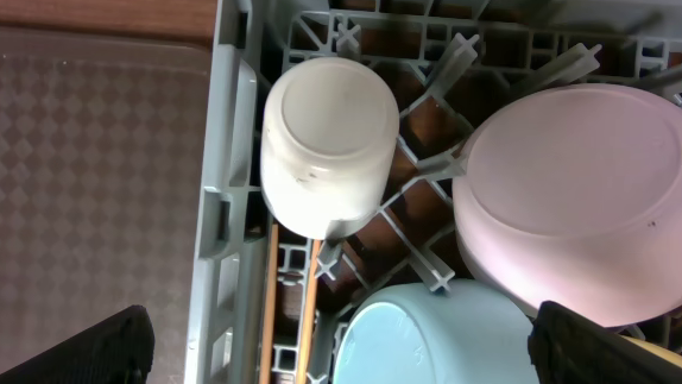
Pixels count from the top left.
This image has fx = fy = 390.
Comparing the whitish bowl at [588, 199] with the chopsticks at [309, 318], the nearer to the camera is the whitish bowl.
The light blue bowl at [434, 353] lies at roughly 151 mm from the camera.
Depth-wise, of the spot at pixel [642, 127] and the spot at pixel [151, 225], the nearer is the spot at pixel [642, 127].
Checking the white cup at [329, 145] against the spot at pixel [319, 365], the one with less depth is the white cup at [329, 145].
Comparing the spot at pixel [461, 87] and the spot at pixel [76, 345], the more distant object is the spot at pixel [461, 87].
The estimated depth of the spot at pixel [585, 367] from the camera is 77 mm.
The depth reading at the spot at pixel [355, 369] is 193 mm.
